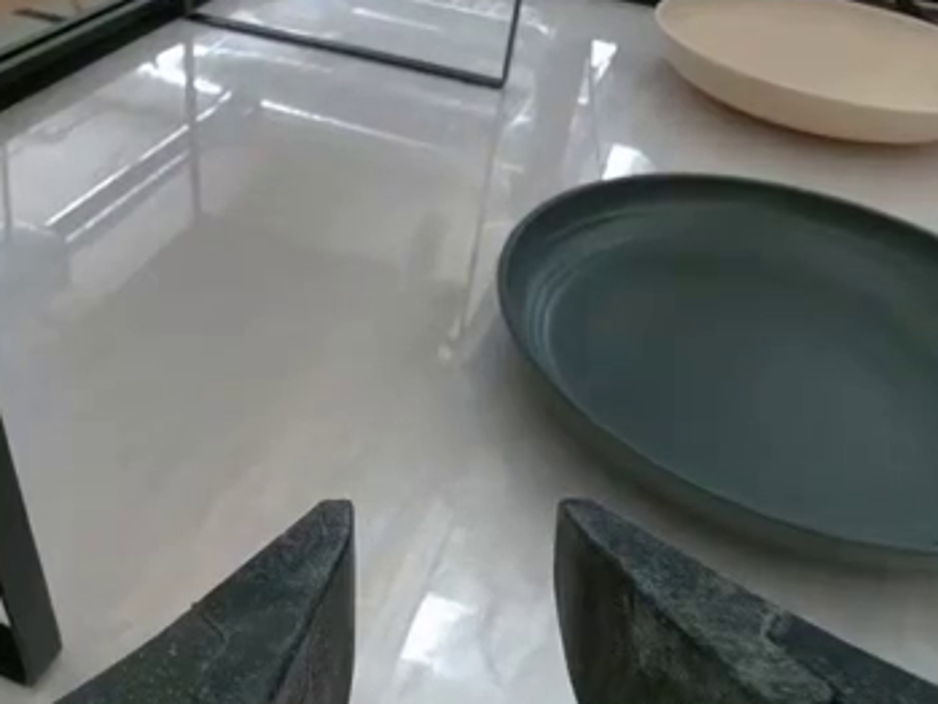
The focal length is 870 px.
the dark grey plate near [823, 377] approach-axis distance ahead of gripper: 7.7 inches
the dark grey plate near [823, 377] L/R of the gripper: right
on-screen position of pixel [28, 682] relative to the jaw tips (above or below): below
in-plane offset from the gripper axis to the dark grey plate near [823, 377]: right by 5.8 inches, then down by 1.7 inches
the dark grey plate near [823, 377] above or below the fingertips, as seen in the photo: above
